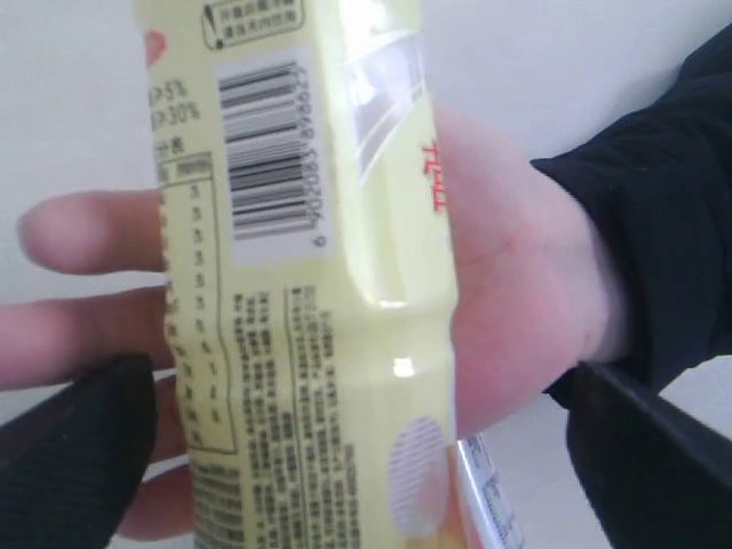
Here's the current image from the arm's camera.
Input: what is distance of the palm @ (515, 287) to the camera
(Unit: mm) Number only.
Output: 128
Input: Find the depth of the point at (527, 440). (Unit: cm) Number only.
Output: 28.3
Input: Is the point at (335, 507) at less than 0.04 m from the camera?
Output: Nope.
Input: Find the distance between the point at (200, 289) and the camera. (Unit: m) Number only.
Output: 0.085
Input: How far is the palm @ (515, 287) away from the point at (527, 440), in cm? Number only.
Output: 18.3
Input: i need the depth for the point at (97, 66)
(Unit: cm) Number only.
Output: 26.0
